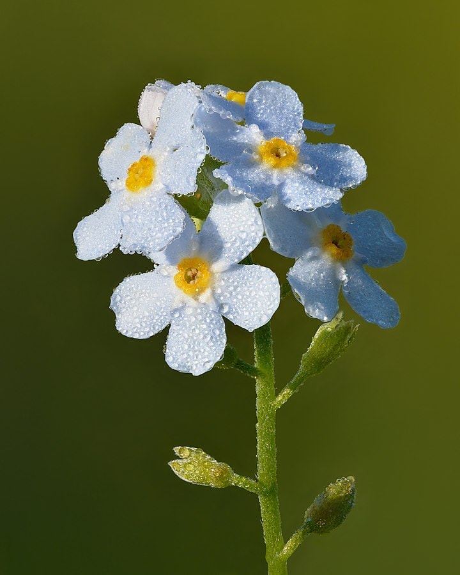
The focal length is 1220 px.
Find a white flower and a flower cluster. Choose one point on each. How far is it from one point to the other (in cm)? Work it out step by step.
White flower: pixel (201, 287), depth ≈ 5.7 cm
Flower cluster: pixel (234, 218), depth ≈ 5.7 cm
Difference across the image ≈ 0.4 cm
Depth difference = 5.7 - 5.7 = 0.0 cm
Total distance = √(difference across the image² + depth difference²) = √(0.4² + 0.0²) = 0.4 cm
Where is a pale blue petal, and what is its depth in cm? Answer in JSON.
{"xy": [230, 230], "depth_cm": 5.7}
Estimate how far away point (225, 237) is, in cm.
5.7
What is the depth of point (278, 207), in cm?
5.8
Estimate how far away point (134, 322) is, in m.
0.057
